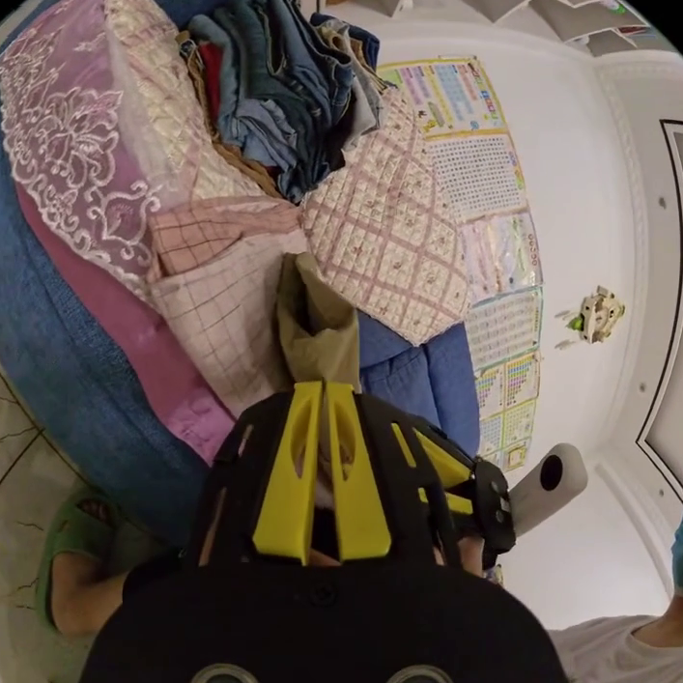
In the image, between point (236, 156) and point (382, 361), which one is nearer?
point (236, 156)

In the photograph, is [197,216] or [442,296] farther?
[442,296]

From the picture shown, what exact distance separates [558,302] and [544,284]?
0.348 m

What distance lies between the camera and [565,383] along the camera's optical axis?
296.8cm

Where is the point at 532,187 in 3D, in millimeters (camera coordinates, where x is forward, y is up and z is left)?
(2032, 1533, -1807)

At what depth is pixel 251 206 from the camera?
2.013 feet

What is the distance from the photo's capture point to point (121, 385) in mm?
392

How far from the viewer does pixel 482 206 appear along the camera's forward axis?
2108 mm

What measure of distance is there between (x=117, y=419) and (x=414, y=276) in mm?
1533

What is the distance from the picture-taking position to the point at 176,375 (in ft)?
1.146

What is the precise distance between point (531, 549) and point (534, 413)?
251.4 centimetres

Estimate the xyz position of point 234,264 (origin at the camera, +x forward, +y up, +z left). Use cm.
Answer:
(40.0, 12.5, 16.5)

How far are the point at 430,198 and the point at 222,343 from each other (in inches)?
63.66

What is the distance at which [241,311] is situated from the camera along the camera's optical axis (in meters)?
0.391

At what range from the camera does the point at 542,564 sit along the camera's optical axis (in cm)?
271.5

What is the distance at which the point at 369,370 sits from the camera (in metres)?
1.789

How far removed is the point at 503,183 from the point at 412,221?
1419 millimetres

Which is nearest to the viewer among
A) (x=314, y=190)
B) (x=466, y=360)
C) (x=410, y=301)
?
(x=314, y=190)

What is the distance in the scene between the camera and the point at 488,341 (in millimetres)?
2641

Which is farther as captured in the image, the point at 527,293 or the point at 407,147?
the point at 527,293

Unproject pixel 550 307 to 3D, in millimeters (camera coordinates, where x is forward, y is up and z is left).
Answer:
(2525, 459, -2307)

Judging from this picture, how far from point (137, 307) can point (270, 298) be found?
0.754 feet

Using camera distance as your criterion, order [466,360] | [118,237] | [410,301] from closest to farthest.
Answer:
[118,237] → [410,301] → [466,360]
